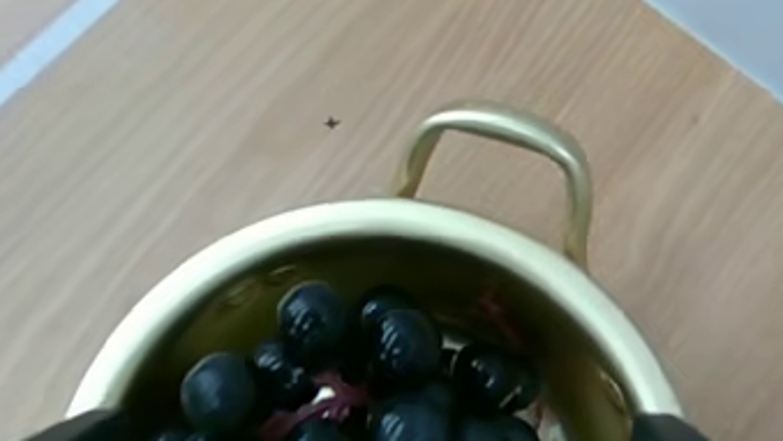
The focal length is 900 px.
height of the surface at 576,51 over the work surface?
0.0cm.
